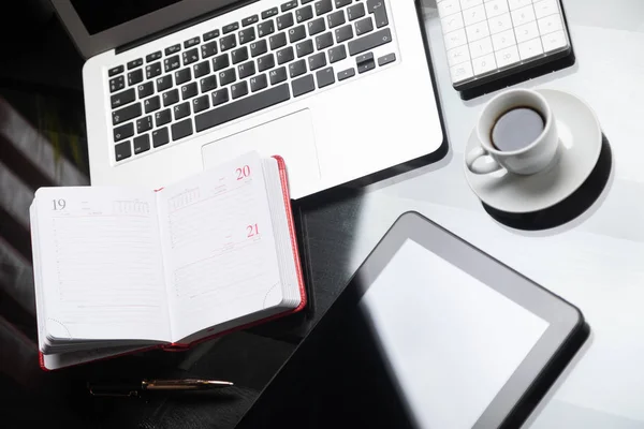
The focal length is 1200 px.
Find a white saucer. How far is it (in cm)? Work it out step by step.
Pixel: (553, 176)
Edge pixels: (491, 206), (596, 119)
Span in pixels = √((596 - 491)² + (206 - 119)²) = 136 px
Real span ≈ 11.4 cm
Distance = focal length · real span / span in pixels = 1200 · 11.4 / 136 = 100.6 cm
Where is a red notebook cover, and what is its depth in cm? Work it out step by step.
Pixel: (253, 323)
Edge pixels: (43, 370), (296, 233)
Span in pixels = √((296 - 43)² + (370 - 233)²) = 288 px
Real span ≈ 26.5 cm
Distance = focal length · real span / span in pixels = 1200 · 26.5 / 288 = 110.4 cm
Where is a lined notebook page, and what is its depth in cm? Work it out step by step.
Pixel: (218, 246)
Edge pixels: (209, 325), (227, 164)
Span in pixels = √((227 - 209)² + (325 - 164)²) = 162 px
Real span ≈ 14.6 cm
Distance = focal length · real span / span in pixels = 1200 · 14.6 / 162 = 108.1 cm
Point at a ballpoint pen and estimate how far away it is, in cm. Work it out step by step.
Pixel: (154, 386)
Edge pixels: (89, 389), (232, 383)
Span in pixels = √((232 - 89)² + (389 - 383)²) = 143 px
Real span ≈ 13.3 cm
Distance = focal length · real span / span in pixels = 1200 · 13.3 / 143 = 111.6 cm
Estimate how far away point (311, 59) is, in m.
1.096
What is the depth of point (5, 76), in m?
1.267
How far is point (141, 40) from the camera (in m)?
1.188
